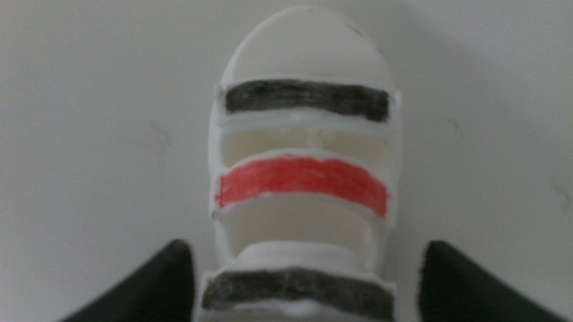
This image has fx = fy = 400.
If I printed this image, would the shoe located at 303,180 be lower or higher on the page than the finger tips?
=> higher
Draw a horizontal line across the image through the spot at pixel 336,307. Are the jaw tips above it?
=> yes
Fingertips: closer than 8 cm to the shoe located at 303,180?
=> yes
